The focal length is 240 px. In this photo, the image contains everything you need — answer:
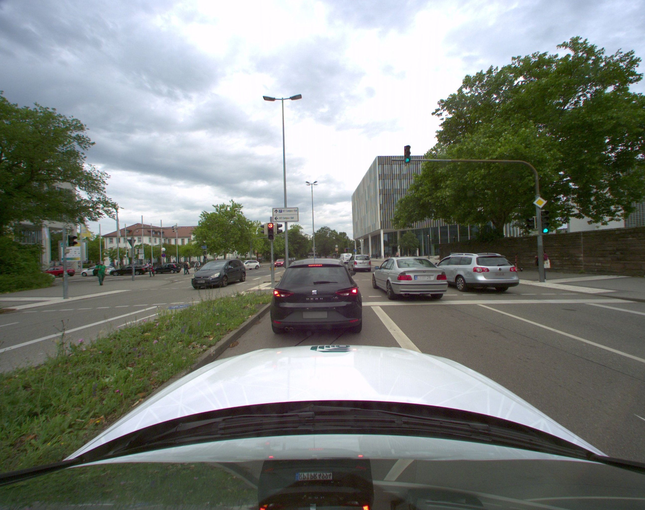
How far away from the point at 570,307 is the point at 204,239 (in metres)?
46.2

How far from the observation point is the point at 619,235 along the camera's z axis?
1154 cm

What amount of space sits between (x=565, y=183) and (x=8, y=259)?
39411 millimetres

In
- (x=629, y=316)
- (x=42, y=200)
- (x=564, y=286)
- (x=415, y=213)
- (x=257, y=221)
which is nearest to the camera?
(x=629, y=316)

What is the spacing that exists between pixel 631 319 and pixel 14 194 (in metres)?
35.5

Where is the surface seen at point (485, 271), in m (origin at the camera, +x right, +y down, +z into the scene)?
(5.35, 0.59, 8.16)

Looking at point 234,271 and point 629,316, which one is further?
point 234,271

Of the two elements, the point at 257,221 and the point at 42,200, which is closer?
the point at 42,200

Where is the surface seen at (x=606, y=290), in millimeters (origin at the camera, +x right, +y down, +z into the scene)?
(10103, 1320, 8734)

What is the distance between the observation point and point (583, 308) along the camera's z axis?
20.5 feet

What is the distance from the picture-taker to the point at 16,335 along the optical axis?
5598mm

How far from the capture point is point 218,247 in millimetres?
41078

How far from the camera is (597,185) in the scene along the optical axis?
17.4 m

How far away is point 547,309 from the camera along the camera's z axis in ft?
20.5

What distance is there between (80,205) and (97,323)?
24.6 meters

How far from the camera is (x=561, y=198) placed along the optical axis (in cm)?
2028

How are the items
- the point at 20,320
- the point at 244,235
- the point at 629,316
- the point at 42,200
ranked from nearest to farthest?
the point at 629,316
the point at 20,320
the point at 42,200
the point at 244,235

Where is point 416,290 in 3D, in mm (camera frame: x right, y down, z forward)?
(2433, 993, 6537)

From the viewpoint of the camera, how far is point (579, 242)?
43.3 ft

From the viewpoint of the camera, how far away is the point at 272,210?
639 inches

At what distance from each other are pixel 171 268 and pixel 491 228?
130ft

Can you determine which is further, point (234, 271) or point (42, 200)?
point (42, 200)

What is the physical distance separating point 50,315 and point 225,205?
141 feet
